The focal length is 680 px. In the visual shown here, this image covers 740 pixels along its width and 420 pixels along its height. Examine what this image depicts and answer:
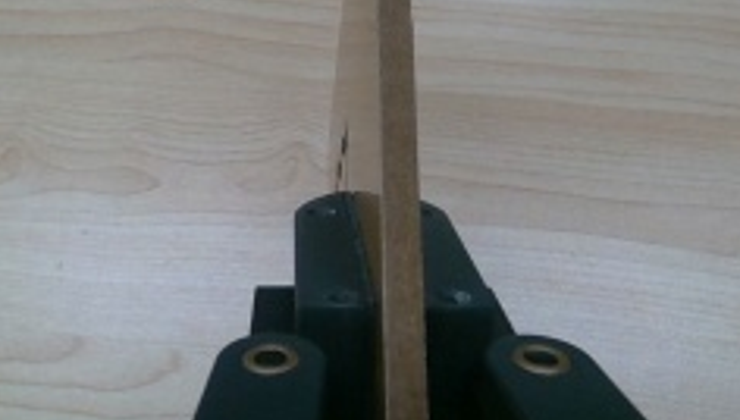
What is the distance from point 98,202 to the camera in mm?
228

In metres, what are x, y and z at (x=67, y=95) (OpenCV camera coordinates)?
(-0.112, -0.043, 0.243)

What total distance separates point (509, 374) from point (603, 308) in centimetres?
14.9

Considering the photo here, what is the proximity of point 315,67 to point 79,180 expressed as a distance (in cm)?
9.2

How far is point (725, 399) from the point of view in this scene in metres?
0.20

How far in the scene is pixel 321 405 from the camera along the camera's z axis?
67 mm

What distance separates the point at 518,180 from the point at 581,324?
4.9 centimetres

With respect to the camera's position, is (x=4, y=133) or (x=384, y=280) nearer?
(x=384, y=280)

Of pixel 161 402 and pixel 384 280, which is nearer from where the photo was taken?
pixel 384 280

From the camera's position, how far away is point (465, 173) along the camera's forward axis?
22.8 cm

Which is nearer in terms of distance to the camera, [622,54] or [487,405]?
[487,405]

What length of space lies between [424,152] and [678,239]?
0.272 ft

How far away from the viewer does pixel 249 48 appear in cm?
24.8

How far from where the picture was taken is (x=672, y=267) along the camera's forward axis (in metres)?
0.22

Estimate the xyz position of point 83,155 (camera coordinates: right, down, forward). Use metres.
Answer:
(-0.102, -0.020, 0.234)

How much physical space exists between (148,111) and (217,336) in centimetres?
8.7

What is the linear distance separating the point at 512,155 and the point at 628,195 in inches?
1.50

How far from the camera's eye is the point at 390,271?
0.246 ft

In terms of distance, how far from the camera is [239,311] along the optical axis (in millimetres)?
213

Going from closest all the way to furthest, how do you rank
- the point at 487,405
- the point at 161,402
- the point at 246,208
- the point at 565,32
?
the point at 487,405 < the point at 161,402 < the point at 246,208 < the point at 565,32

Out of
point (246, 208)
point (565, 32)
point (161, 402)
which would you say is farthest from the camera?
point (565, 32)

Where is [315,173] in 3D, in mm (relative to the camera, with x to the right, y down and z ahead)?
(-19, -12, 229)

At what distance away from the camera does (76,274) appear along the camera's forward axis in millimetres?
218
